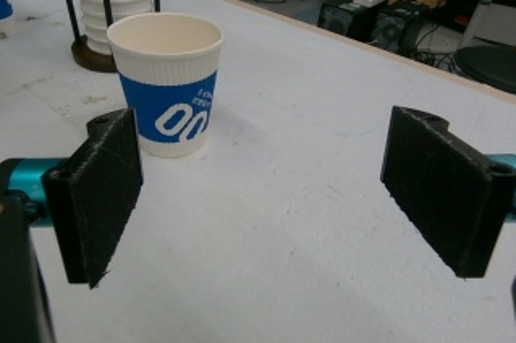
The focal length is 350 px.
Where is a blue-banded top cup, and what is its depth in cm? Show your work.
Location: (167, 44)
Endpoints: (164, 13), (164, 156)
Apparent size = 156 - 13 = 143 px
Real size: about 10.9 cm
Depth = focal length * real size / apparent size = 350 * 10.9 / 143 = 26.7 cm
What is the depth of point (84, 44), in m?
0.402
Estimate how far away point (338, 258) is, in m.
0.215
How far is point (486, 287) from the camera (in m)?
0.206
